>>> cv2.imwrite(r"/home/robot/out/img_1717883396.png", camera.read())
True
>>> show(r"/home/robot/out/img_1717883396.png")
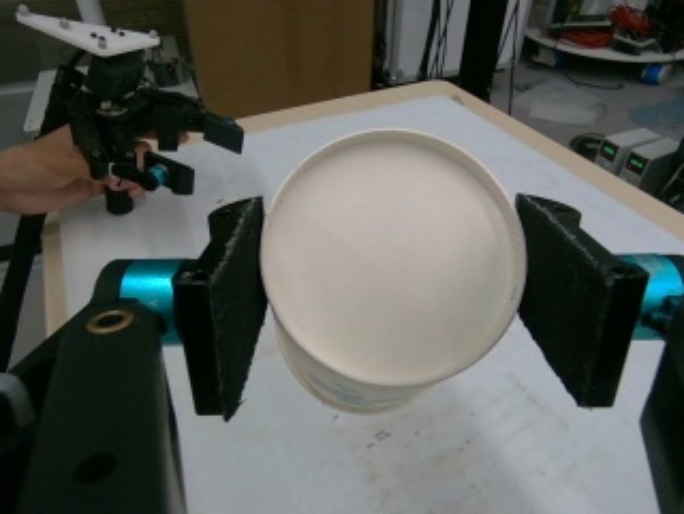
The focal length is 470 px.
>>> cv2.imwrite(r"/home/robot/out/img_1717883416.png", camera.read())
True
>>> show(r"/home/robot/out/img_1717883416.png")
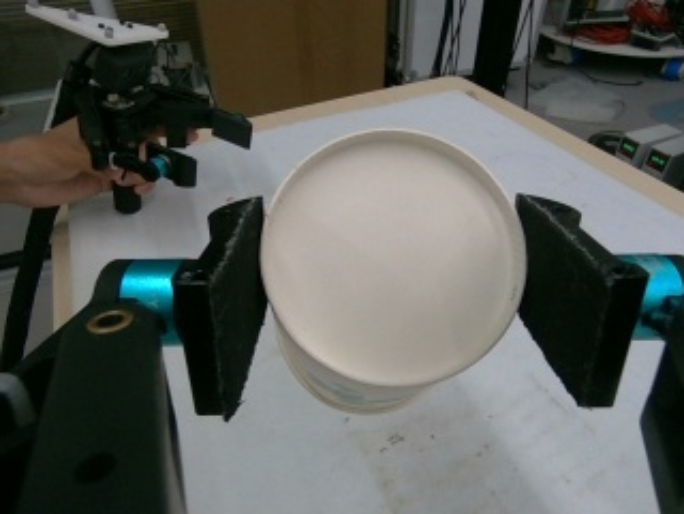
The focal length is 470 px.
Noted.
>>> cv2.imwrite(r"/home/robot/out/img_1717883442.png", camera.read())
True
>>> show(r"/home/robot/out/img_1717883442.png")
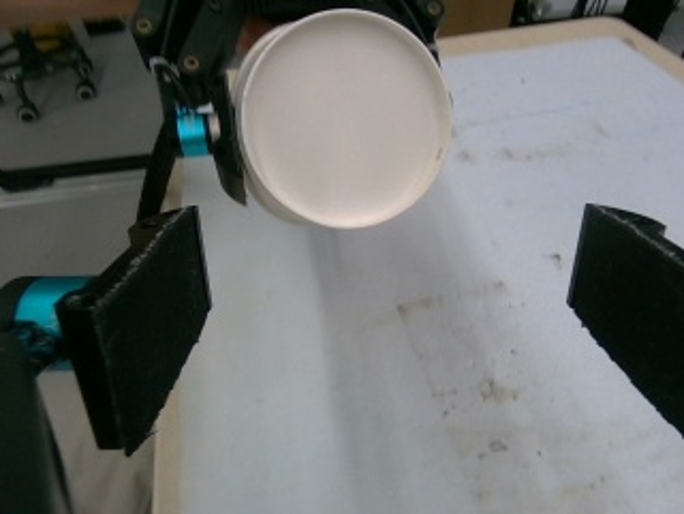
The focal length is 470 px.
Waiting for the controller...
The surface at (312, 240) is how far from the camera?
34.5 cm
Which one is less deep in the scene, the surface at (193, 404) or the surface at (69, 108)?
The surface at (193, 404)
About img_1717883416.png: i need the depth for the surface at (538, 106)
215.3 cm
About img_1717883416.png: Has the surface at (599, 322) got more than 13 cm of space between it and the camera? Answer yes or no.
No
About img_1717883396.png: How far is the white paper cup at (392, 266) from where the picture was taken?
9.7 cm
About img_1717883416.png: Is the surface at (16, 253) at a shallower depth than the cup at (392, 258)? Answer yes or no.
No
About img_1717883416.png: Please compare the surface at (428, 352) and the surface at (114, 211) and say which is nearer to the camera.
The surface at (428, 352)
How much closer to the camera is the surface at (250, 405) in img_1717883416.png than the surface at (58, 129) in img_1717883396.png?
9.9 cm
